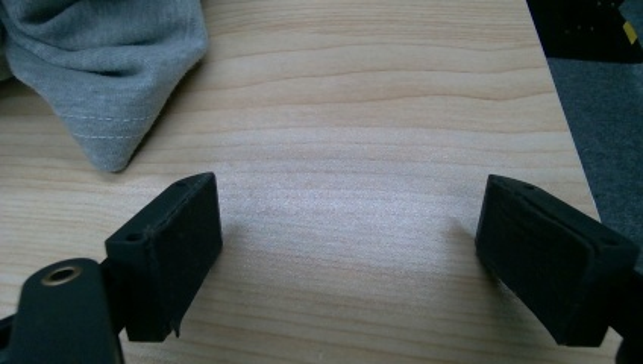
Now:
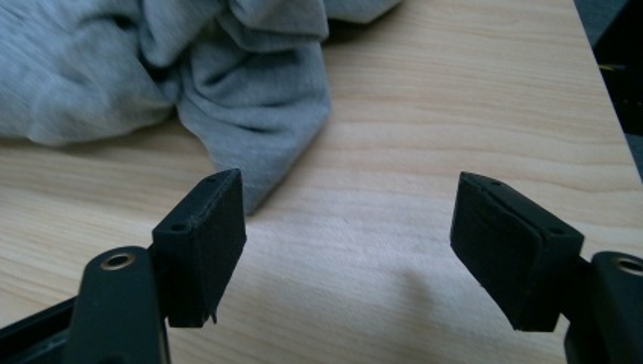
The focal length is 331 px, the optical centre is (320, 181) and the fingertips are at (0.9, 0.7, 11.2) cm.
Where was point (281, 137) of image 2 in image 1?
[137, 77]
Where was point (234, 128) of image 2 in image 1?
[77, 72]
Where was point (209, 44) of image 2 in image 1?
out of view
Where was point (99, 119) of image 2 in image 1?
out of view
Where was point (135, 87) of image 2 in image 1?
out of view
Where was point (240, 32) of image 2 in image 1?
out of view
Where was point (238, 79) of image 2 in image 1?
[81, 15]
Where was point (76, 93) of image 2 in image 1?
out of view
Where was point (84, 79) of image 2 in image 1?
out of view
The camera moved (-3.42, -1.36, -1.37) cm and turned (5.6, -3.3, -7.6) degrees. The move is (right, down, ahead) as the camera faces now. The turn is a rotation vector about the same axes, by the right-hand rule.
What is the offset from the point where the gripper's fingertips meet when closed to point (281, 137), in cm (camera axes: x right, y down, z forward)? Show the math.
Same point in image 1: (137, 77)
Lens distortion: small
With the camera's turn undone = (137, 77) rotated by (-5.6, 3.3, 7.6) degrees = (178, 93)
Disparity in x = 178 - 281 = -103 px
Pixels from centre = 178 - 320 = -142 px
Depth = (focal length × move right - pixels from centre × move ahead) / disparity = (331 × (-3.42) - (-142) × (-1.37)) / (-103) = (-1132.02 - 194.54) / (-103) = -1326.56 / (-103) = 12.9 cm
Right of the camera = (x - centre x) × depth / focal length = (281 - 320) × 12.9 / 331 = -1.5 cm
Down from the camera = (y - centre y) × depth / focal length = (137 - 181) × 12.9 / 331 = -1.7 cm
From the fingertips = (right, down, depth) - fingertips = (-1.5, -1.7, 12.9) - (0.9, 0.7, 11.2) = (-2.4, -2.4, 1.7) cm
Between the fingers? no
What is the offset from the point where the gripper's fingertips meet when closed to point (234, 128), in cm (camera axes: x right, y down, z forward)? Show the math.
Same point in image 1: (77, 72)
Lens distortion: small
With the camera's turn undone = (77, 72) rotated by (-5.6, 3.3, 7.6) degrees = (125, 83)
Disparity in x = 125 - 234 = -109 px
Pixels from centre = 125 - 320 = -195 px
Depth = (focal length × move right - pixels from centre × move ahead) / disparity = (331 × (-3.42) - (-195) × (-1.37)) / (-109) = (-1132.02 - 267.15) / (-109) = -1399.17 / (-109) = 12.8 cm
Right of the camera = (x - centre x) × depth / focal length = (234 - 320) × 12.8 / 331 = -3.3 cm
Down from the camera = (y - centre y) × depth / focal length = (128 - 181) × 12.8 / 331 = -2.0 cm
From the fingertips = (right, down, depth) - fingertips = (-3.3, -2.0, 12.8) - (0.9, 0.7, 11.2) = (-4.2, -2.7, 1.6) cm
Between the fingers? no
